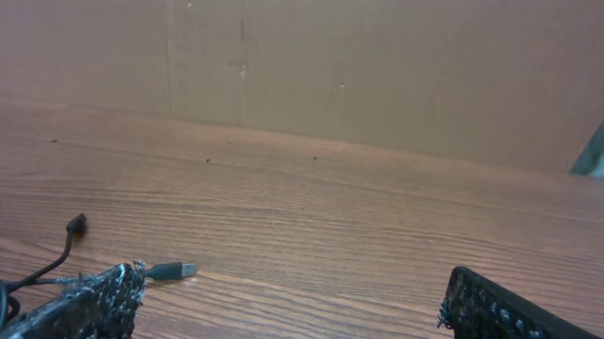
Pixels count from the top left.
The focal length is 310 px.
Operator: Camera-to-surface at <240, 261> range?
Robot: around 33.0 centimetres
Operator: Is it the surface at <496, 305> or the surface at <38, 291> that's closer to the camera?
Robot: the surface at <496, 305>
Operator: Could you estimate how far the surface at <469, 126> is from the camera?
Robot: around 59.4 centimetres
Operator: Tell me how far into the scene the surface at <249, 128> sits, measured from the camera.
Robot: around 64.5 centimetres
